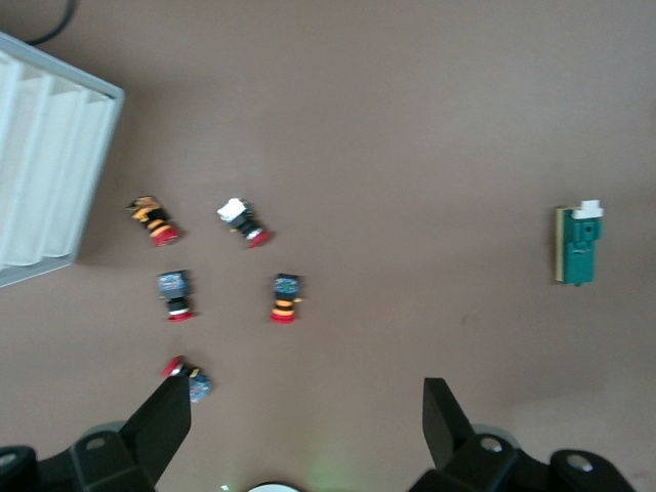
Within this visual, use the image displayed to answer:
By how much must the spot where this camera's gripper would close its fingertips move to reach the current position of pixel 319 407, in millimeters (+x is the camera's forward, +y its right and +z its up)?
(528, -10, -212)

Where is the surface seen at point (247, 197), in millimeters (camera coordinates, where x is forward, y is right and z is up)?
(626, -132, 84)

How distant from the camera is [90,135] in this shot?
561mm

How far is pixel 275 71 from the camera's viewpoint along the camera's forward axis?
1.951ft

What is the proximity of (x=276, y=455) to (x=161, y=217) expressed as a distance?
45.8cm

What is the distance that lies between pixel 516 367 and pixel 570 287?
16.5 cm

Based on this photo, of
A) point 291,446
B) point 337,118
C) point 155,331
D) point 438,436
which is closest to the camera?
point 438,436

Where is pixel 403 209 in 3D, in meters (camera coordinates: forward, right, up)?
(0.637, 0.115, 0.065)

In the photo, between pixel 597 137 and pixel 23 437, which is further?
pixel 23 437

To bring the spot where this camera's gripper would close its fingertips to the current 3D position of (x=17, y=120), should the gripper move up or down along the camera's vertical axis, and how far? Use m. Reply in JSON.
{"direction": "up", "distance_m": 0.202}

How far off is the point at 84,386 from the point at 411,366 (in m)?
0.561

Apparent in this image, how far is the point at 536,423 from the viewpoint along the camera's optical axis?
2.328 ft

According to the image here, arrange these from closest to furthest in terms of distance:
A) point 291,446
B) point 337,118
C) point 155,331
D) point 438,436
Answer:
point 438,436 → point 337,118 → point 155,331 → point 291,446

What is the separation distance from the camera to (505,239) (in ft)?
2.132

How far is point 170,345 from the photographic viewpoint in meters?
0.665

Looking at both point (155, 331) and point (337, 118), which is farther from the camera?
point (155, 331)

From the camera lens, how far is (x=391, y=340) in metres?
0.674

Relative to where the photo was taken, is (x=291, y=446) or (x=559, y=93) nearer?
(x=559, y=93)

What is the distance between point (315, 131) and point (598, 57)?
0.449 m

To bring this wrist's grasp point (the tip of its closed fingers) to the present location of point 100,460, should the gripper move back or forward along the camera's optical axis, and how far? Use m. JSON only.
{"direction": "back", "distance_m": 0.065}

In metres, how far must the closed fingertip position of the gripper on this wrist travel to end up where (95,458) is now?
0.081

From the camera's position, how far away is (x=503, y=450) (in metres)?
0.102

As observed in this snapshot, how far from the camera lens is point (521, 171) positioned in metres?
0.632

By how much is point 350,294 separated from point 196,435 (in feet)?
1.215

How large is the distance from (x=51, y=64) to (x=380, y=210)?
1.509 ft

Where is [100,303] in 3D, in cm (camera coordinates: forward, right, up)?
(64.9, -37.9, -8.8)

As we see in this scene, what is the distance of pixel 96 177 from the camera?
2.001 ft
